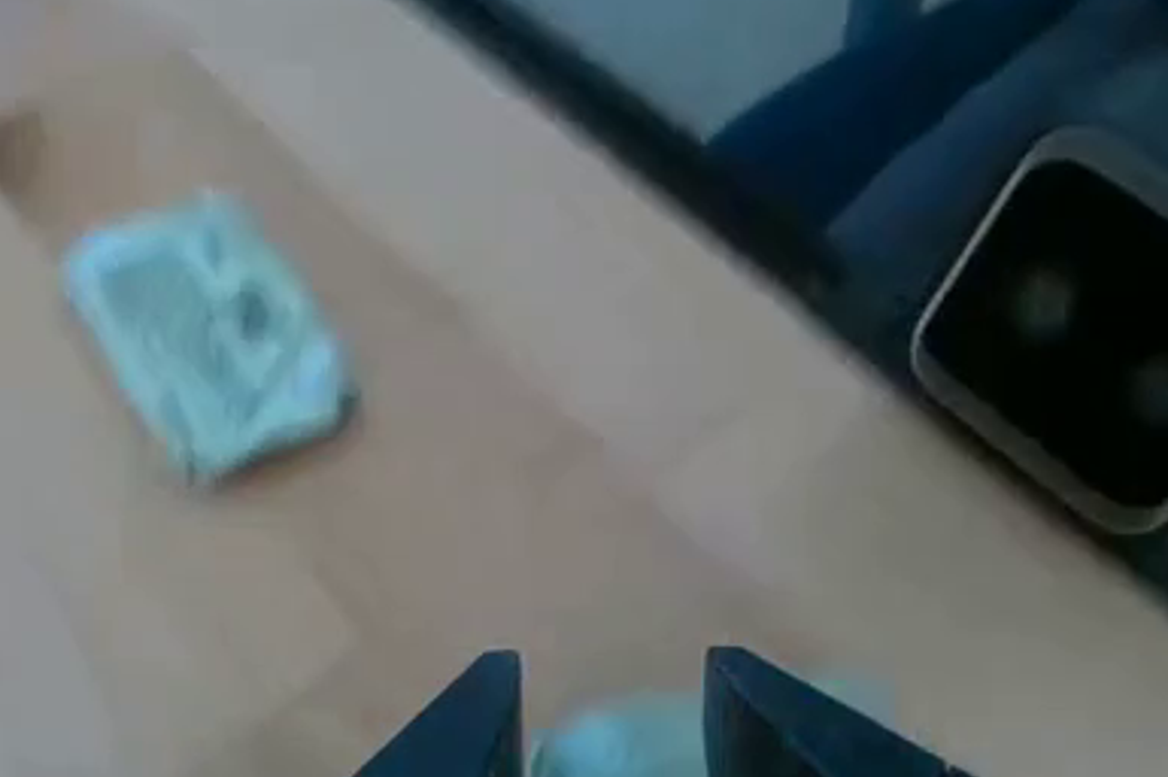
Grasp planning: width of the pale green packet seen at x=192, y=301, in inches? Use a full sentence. The real-world width of the pale green packet seen at x=192, y=301 is close to 1.4 in.
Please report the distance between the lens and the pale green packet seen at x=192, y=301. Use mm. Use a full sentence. From the lens, the pale green packet seen at x=192, y=301 is about 166 mm away.
